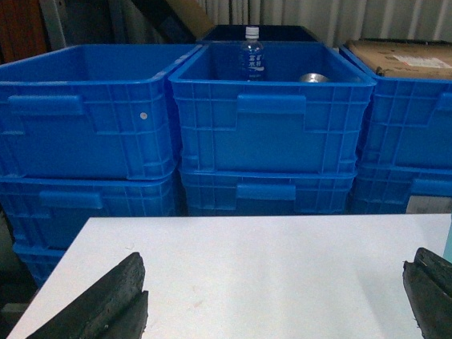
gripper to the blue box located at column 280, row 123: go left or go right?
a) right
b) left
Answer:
a)
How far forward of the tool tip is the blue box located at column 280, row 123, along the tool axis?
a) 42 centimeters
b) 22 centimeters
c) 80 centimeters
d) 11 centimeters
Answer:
a)
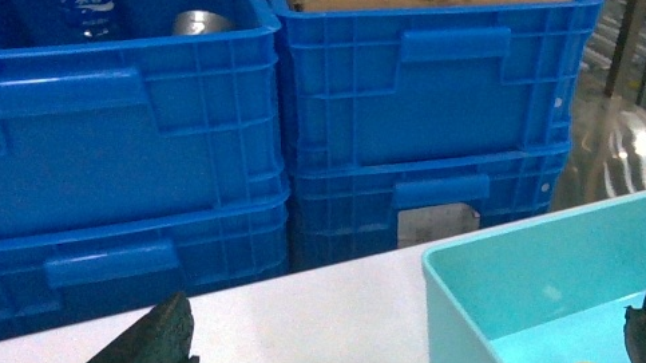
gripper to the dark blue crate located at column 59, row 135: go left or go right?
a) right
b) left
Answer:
b)
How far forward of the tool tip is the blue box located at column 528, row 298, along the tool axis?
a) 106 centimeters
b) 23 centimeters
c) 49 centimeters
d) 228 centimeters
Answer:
b)
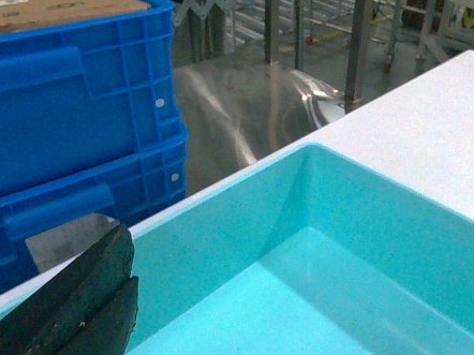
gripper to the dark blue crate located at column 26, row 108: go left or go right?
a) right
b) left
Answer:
b)
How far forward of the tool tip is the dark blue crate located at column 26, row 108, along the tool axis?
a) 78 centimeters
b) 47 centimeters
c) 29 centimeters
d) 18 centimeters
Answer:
c)
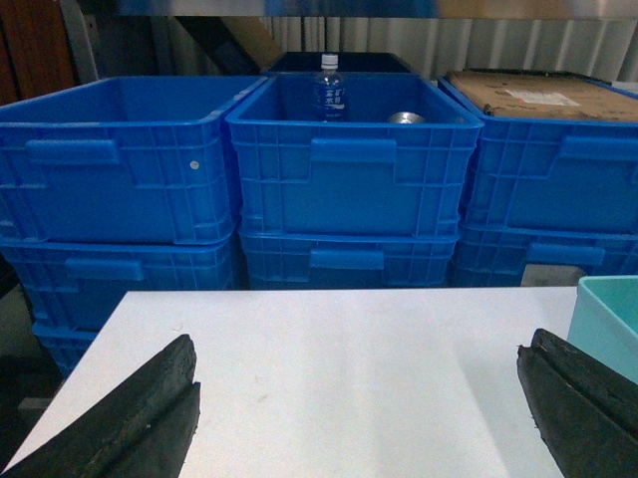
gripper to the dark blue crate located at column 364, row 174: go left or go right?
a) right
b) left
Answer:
a)
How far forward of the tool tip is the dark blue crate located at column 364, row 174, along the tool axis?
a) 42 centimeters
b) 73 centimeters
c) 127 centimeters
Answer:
a)
